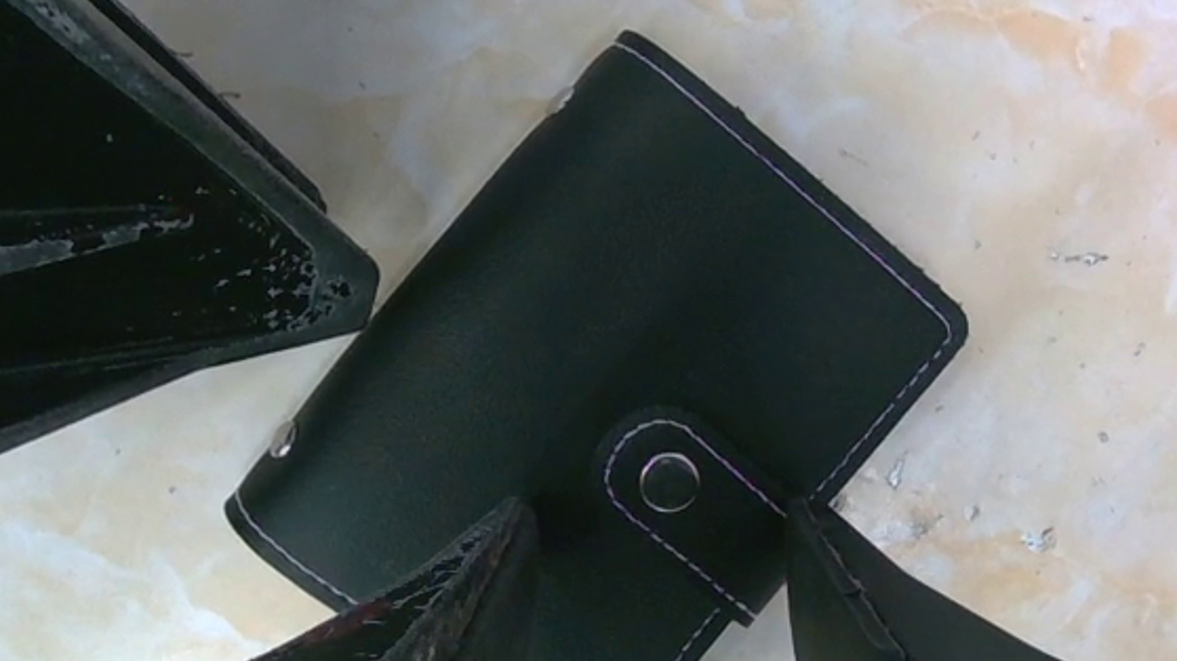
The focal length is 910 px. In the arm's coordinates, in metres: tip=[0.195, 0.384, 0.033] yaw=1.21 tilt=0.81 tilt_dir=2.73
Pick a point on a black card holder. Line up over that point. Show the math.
Black card holder: at (660, 339)
Where the gripper would land: (664, 513)
Gap right in the picture ≈ -0.001 m
Gap up in the picture ≈ 0.028 m
Picture right, in the arm's axes = (cos(yaw), sin(yaw)) = (cos(1.21), sin(1.21)) = (0.353, 0.936)
Picture up, in the arm's axes = (-sin(yaw), cos(yaw)) = (-0.936, 0.353)
Move = gap right · picture right + gap up · picture up = -0.001 · (0.353, 0.936) + 0.028 · (-0.936, 0.353) = (-0.027, 0.009) m
New position = tip + move = (0.195, 0.384) + (-0.027, 0.009) = (0.168, 0.393) m
Length of the move = √((-0.027)² + 0.009²) = 0.028 m
Lined up to begin with (within 0.02 m)? 0.028 ≥ 0.02, so no
